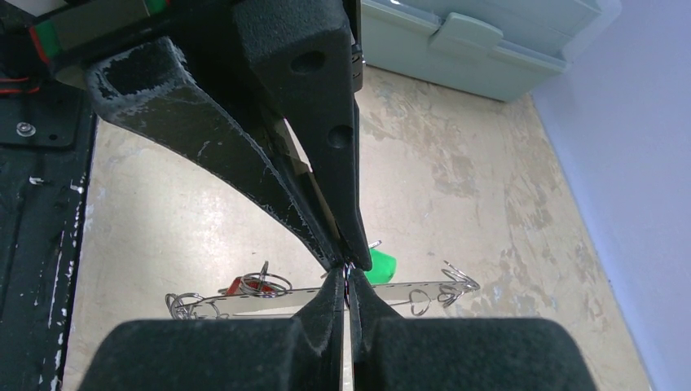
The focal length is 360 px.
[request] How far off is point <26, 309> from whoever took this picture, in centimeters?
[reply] ~27.6 centimeters
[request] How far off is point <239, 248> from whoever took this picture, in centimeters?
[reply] ~36.3 centimeters
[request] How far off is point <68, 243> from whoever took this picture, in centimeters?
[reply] ~30.5 centimeters
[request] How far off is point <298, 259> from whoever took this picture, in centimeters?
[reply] ~38.3 centimeters
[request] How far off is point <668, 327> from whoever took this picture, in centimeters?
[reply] ~52.2 centimeters
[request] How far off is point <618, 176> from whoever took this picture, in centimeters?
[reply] ~58.9 centimeters
